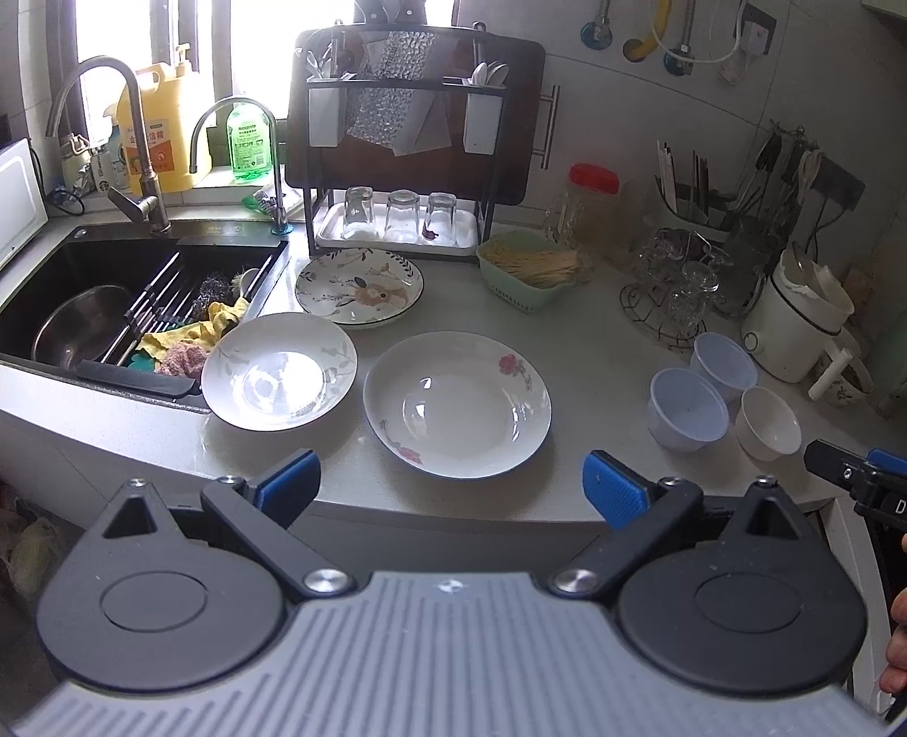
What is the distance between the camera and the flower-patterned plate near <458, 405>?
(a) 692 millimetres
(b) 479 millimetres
b
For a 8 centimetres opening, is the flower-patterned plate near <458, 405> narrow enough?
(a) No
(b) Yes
a
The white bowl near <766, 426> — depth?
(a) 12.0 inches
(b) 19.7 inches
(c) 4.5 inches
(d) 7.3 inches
b
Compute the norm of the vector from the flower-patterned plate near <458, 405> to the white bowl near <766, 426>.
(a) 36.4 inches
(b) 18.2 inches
b
